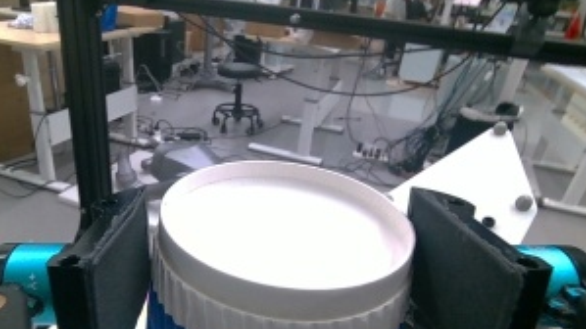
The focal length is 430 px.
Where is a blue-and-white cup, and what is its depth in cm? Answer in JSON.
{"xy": [279, 302], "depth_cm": 7.7}
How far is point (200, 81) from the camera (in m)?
4.062
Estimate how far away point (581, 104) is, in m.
2.602
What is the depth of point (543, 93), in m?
3.093
